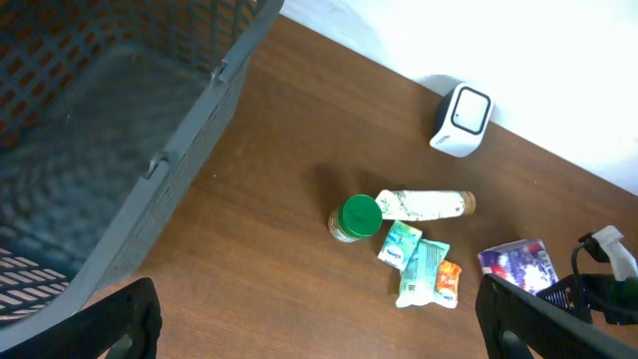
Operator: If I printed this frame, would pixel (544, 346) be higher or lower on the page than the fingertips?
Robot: Lower.
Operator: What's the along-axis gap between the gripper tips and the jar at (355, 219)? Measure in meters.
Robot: Approx. 0.353m.
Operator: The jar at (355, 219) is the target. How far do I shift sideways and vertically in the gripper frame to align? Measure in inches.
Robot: 2.1in right, then 8.0in down.
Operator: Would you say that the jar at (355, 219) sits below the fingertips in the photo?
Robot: No.
